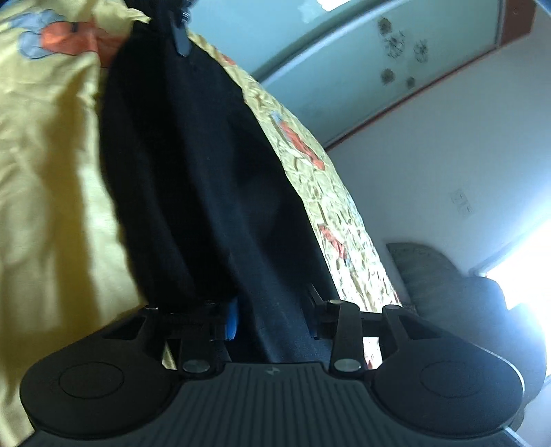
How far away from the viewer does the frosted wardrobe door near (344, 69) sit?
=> 38.9 in.
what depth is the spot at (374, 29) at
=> 31.4 in.
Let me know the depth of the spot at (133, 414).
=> 1.4 in.
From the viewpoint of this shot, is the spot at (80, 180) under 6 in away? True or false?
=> True.
